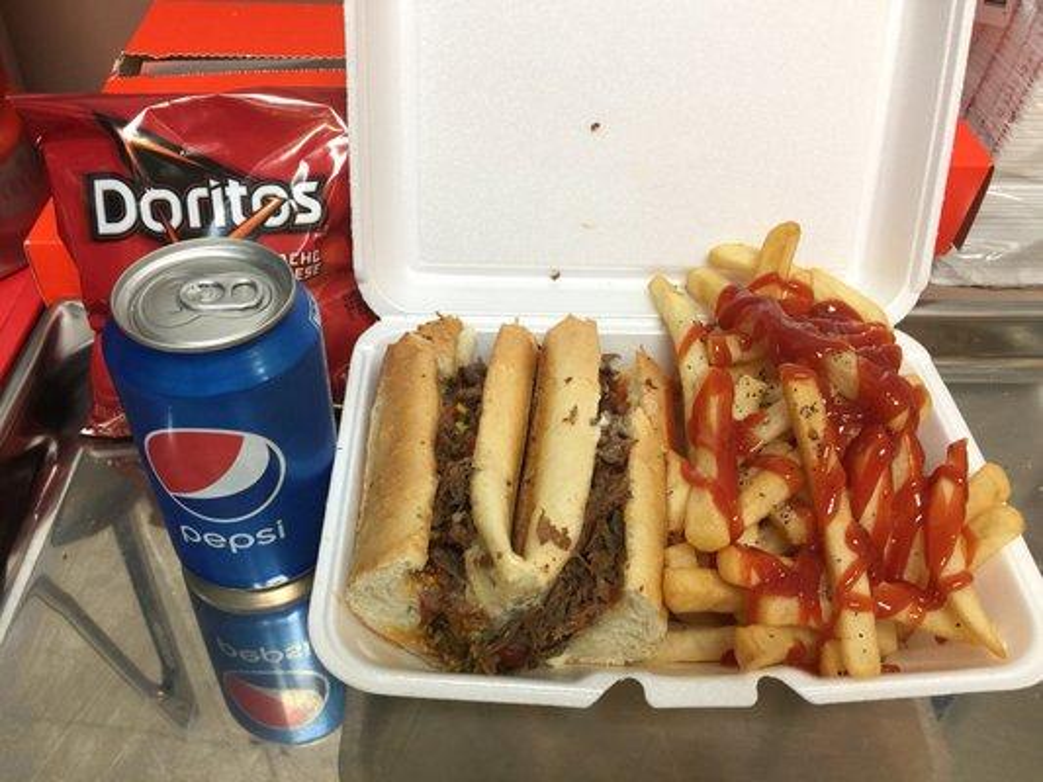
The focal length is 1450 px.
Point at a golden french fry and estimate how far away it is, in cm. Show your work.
Location: (838, 524)
Opposite edges: (795, 368), (869, 673)
Apparent size = sqrt((869 - 795)^2 + (673 - 368)^2) = 314 px
True size ≈ 10.1 cm
Distance from the camera = focal length * true size / apparent size = 1450 * 10.1 / 314 = 46.6 cm
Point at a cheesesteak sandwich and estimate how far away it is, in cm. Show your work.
Location: (513, 501)
Opposite edges: (509, 325), (521, 665)
Apparent size = sqrt((521 - 509)^2 + (665 - 325)^2) = 340 px
True size ≈ 11.3 cm
Distance from the camera = focal length * true size / apparent size = 1450 * 11.3 / 340 = 48.2 cm
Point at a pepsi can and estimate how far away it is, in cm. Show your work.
Location: (227, 407)
Opposite edges: (188, 243), (267, 587)
Apparent size = sqrt((267 - 188)^2 + (587 - 243)^2) = 353 px
True size ≈ 11.3 cm
Distance from the camera = focal length * true size / apparent size = 1450 * 11.3 / 353 = 46.4 cm
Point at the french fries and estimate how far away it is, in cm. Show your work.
Location: (811, 477)
Opposite edges: (732, 243), (877, 673)
Apparent size = sqrt((877 - 732)^2 + (673 - 243)^2) = 454 px
True size ≈ 15.0 cm
Distance from the camera = focal length * true size / apparent size = 1450 * 15.0 / 454 = 47.9 cm
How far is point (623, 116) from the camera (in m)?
0.555
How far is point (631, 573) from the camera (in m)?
0.462
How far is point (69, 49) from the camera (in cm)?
70.7
